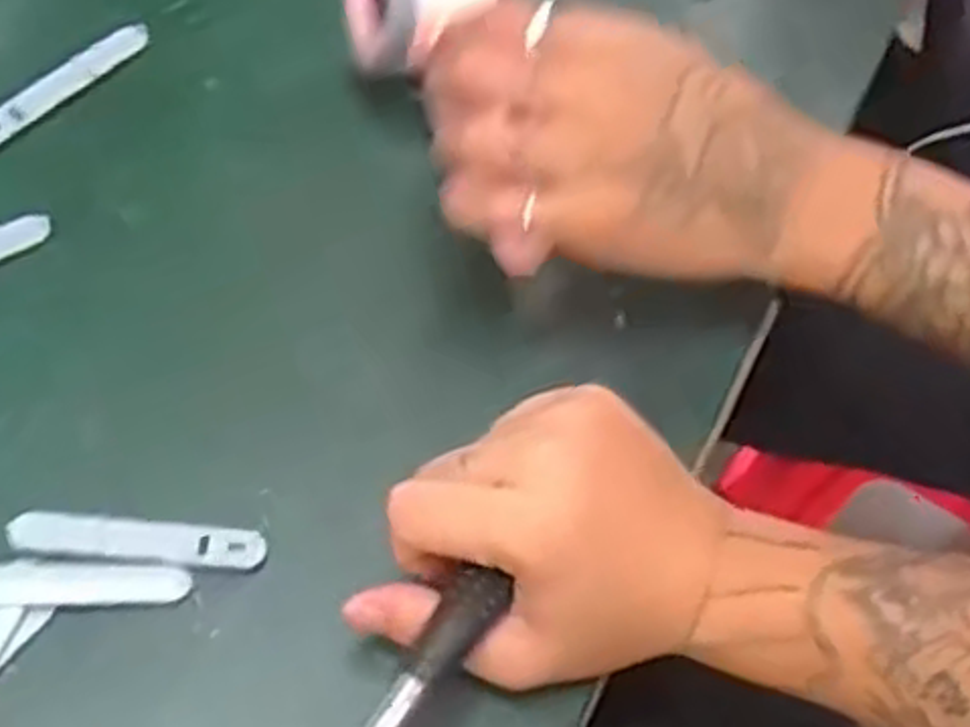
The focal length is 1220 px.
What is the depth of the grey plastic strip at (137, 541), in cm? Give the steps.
Edges: (6, 530), (266, 554)
Actual size ~ 9.8 cm
Apparent size = sqrt((266 - 6)**2 + (554 - 530)**2) = 261 px
Distance from the camera = focal length * actual size / apparent size = 1220 * 9.8 / 261 = 45.8 cm
